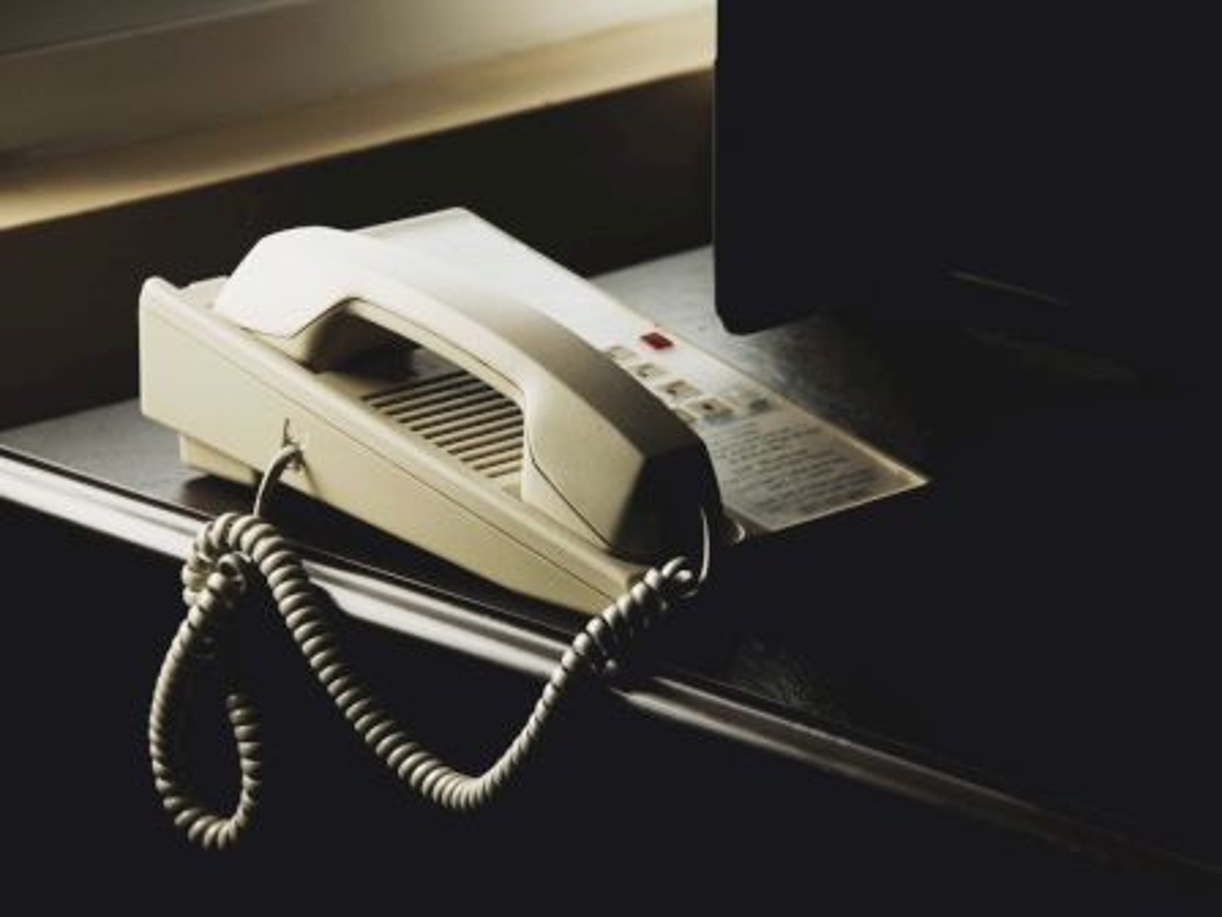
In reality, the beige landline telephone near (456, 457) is 19.7 centimeters wide.
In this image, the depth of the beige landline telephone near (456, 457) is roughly 115.1 centimeters.
